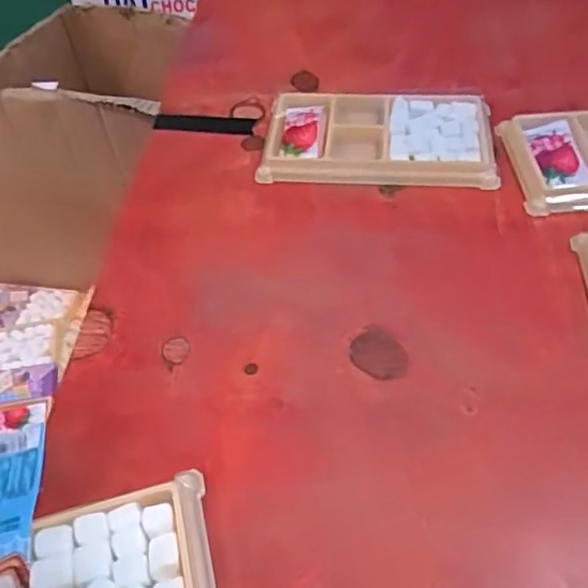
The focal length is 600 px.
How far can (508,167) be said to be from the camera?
1.156 ft

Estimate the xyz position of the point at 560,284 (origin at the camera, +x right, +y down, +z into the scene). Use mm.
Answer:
(130, -4, 293)

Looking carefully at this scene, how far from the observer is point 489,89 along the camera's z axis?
411 mm

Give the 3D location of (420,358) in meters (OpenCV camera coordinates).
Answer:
(0.056, 0.029, 0.268)

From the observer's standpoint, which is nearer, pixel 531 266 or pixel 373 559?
pixel 373 559

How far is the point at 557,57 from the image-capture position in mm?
426

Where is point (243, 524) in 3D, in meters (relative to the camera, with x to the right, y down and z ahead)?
(-0.019, 0.088, 0.229)

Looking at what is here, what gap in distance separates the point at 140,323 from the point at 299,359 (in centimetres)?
8.2

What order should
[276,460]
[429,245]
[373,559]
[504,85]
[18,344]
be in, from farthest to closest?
[18,344] > [504,85] > [429,245] > [276,460] > [373,559]

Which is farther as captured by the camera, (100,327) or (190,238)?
(190,238)

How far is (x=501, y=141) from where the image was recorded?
1.217 ft

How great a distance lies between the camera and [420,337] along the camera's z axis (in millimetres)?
275

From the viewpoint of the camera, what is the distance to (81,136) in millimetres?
582

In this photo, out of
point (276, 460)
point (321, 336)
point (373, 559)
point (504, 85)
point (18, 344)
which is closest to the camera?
point (373, 559)

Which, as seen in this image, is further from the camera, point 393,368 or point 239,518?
point 393,368

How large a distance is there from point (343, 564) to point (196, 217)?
202 mm

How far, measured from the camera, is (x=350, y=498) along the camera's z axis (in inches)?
9.14

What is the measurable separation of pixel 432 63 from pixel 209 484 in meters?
0.331

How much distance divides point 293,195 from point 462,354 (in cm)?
13.9

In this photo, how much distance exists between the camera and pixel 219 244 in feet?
1.075

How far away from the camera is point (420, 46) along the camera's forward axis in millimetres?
427

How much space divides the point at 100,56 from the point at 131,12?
0.503 feet

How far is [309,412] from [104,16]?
1.447 m
